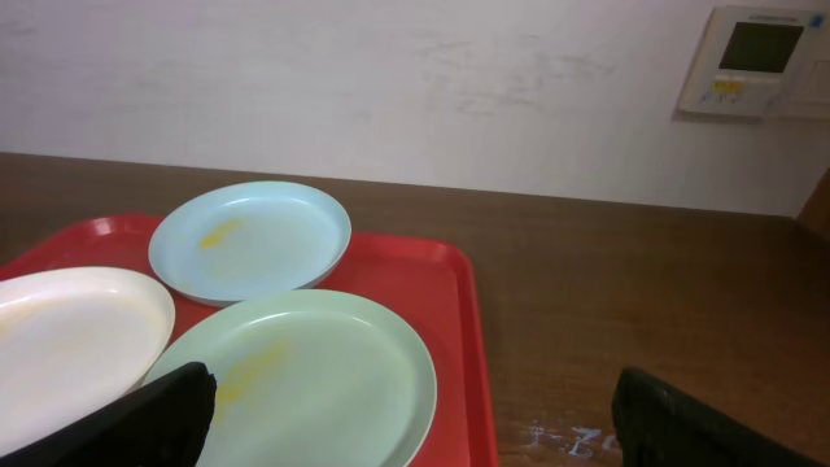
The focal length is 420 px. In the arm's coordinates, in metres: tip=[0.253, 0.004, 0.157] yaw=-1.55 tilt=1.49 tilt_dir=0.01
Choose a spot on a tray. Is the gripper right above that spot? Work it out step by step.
Tray: at (410, 273)
Spot straight below the gripper: below the picture
Gap right in the picture ≈ 0.010 m
Gap up in the picture ≈ 0.287 m
Picture right, in the arm's axes = (cos(yaw), sin(yaw)) = (cos(-1.55), sin(-1.55)) = (0.021, -1.000)
Picture up, in the arm's axes = (-sin(yaw), cos(yaw)) = (1.000, 0.021)
Move = gap right × picture right + gap up × picture up = 0.010 × (0.021, -1.000) + 0.287 × (1.000, 0.021) = (0.287, -0.004) m
Goal = tip + move = (0.253, 0.004) + (0.287, -0.004) = (0.540, 0.000) m
Length of the move = √(0.287² + (-0.004)²) = 0.287 m
Lined up (within 0.02 m)? 0.287 ≥ 0.02, so no
